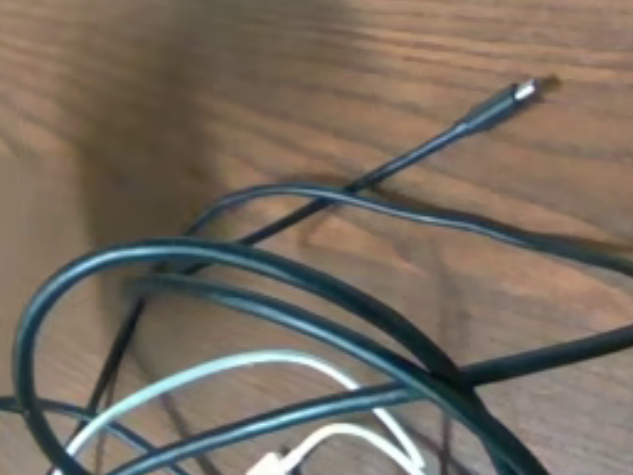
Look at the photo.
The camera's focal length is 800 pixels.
In three-dimensional space, how far apart are the surface at 43,141 and the surface at 279,207?
A. 17.7 centimetres
B. 34.8 centimetres
C. 9.0 centimetres
A
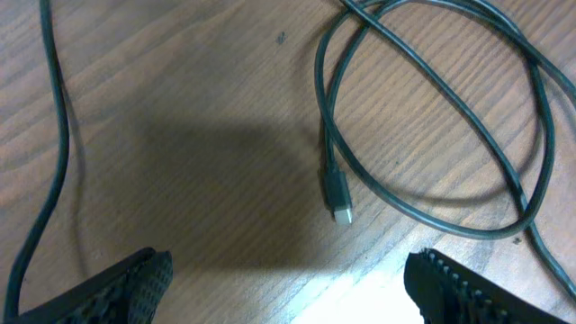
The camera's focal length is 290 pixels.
In three-dimensional space, how far apart are the surface at 524,252 and the surface at 224,132?
A. 17.2 centimetres
B. 7.8 centimetres
C. 11.6 centimetres
D. 25.6 centimetres
A
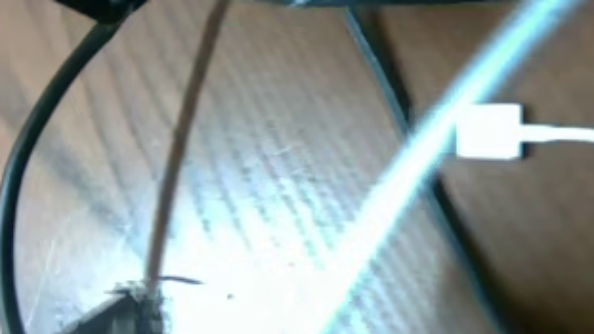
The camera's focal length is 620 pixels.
In three-dimensional space, how far apart are the surface at 423,46 and the surface at 239,157?
A. 5.9 centimetres
B. 1.8 centimetres
C. 2.7 centimetres
D. 4.0 centimetres
A
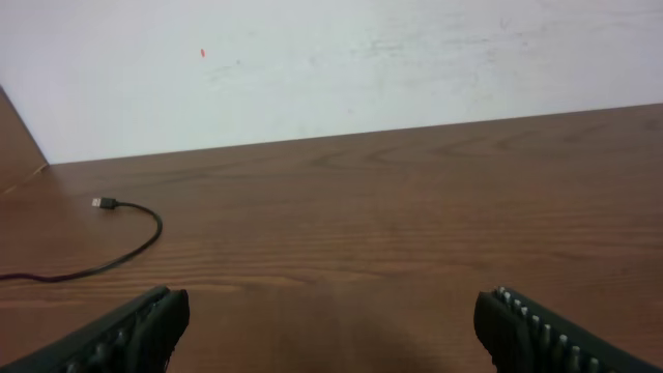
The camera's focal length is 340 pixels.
In three-dimensional space, how far apart are the surface at 356,342 and the surface at 550,127?
A. 13.8 centimetres
B. 26.4 centimetres
C. 7.2 centimetres
D. 50.4 centimetres
D
